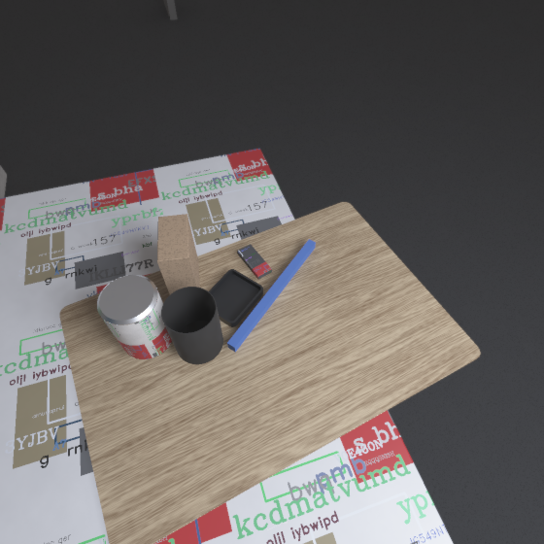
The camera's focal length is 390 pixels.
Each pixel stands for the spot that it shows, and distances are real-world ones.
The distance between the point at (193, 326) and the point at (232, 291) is 83 millimetres.
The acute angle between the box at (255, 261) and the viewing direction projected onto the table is 35°.
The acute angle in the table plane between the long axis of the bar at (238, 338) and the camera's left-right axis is 57°.
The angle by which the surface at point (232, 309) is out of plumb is 90°.
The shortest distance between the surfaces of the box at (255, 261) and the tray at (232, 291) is 12 millimetres.
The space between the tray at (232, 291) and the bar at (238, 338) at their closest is 9 millimetres.
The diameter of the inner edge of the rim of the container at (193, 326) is 67 millimetres.
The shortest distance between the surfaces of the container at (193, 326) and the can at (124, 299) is 4 millimetres.
